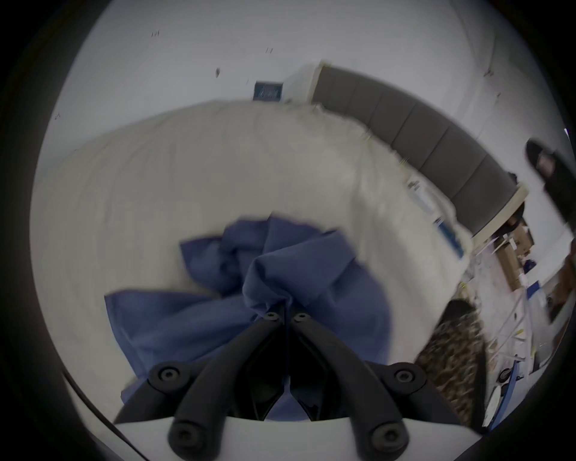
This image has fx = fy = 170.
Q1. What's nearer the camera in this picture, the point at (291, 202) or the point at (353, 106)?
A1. Closer: the point at (291, 202)

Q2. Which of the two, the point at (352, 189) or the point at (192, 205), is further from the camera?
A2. I'd go with the point at (352, 189).

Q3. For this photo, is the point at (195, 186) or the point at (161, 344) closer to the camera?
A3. The point at (161, 344), I think.

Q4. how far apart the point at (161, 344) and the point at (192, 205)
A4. Roughly 21.5 centimetres.

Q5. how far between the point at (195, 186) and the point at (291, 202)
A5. My estimate is 18.4 centimetres.

